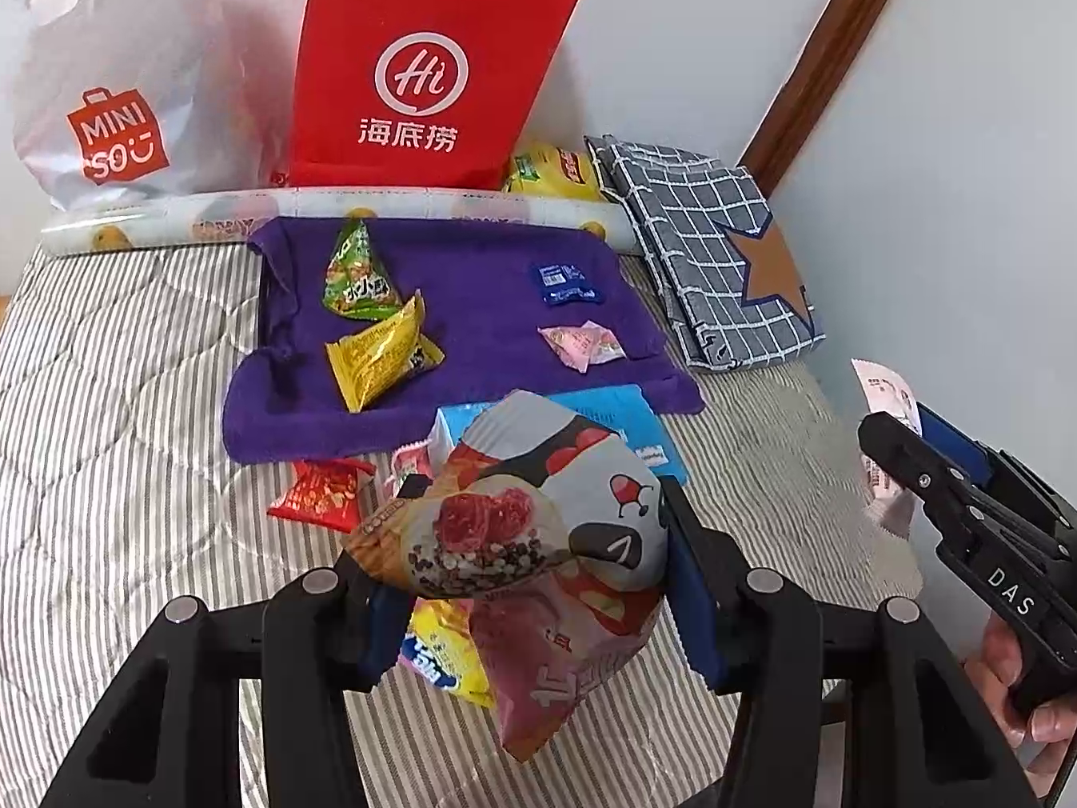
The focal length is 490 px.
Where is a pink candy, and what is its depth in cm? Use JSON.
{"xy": [580, 348], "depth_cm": 40.7}
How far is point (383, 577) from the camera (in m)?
0.080
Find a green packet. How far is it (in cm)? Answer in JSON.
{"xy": [358, 278], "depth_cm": 35.7}
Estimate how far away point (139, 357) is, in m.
0.282
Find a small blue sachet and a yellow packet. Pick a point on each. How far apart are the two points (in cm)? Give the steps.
Small blue sachet: at (568, 284), depth ≈ 46.8 cm
Yellow packet: at (380, 358), depth ≈ 31.4 cm
Difference across the image ≈ 15.0 cm
Depth difference = 46.8 − 31.4 = 15.4 cm
Straight-line distance = √(difference across the image² + depth difference²) = √(15.0² + 15.4²) = 21.5 cm
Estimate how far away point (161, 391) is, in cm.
27.7
